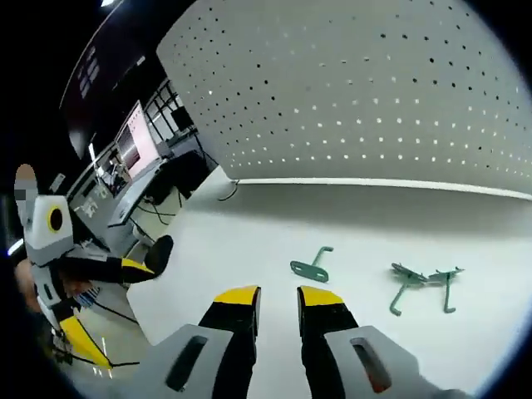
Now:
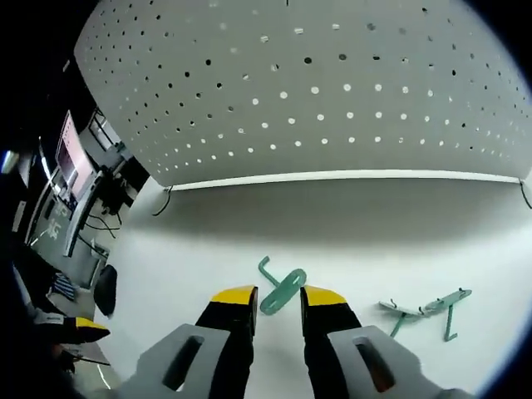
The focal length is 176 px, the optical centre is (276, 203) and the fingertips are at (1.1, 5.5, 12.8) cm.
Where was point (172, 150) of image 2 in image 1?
[249, 150]
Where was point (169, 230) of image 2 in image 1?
[229, 212]
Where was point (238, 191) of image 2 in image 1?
[295, 188]
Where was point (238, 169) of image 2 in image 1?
[298, 172]
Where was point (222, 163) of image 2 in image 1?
[287, 165]
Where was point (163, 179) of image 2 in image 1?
[232, 173]
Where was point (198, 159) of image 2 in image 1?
[270, 160]
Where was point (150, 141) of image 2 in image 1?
[231, 140]
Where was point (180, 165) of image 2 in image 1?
[253, 162]
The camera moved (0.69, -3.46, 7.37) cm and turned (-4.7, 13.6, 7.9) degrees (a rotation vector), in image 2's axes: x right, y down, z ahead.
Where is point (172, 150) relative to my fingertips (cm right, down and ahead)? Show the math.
Same point in image 1: (249, 150)
Lens distortion: too large to triangulate
Depth ~ 19.8 cm
Right of the camera ~ -13.9 cm
Down from the camera ~ -7.1 cm
From the fingertips = (right, down, depth) - fingertips = (-13.9, -7.1, 19.8) - (1.1, 5.5, 12.8) = (-15.0, -12.6, 7.0) cm
Between the fingers? no
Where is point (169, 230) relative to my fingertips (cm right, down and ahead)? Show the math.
Same point in image 1: (229, 212)
Lens distortion: too large to triangulate
Depth ~ 22.2 cm
Right of the camera ~ -15.8 cm
Down from the camera ~ 4.0 cm
From the fingertips = (right, down, depth) - fingertips = (-15.8, 4.0, 22.2) - (1.1, 5.5, 12.8) = (-16.9, -1.5, 9.4) cm
Between the fingers? no
